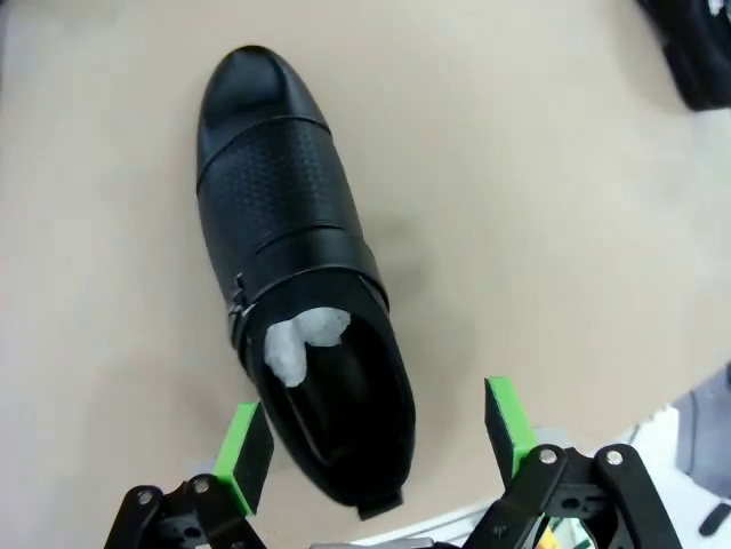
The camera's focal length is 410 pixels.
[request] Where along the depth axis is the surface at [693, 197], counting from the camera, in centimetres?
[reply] 31.7cm.
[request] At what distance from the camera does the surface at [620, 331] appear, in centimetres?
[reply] Close to 30.5cm.
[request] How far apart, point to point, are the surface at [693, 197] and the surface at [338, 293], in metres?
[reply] My estimate is 0.375m.
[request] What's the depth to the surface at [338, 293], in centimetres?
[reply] 17.4cm.
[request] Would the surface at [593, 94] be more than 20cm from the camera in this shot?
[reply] yes
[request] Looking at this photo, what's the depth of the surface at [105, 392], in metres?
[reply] The camera is 0.240m from the surface at [105, 392].
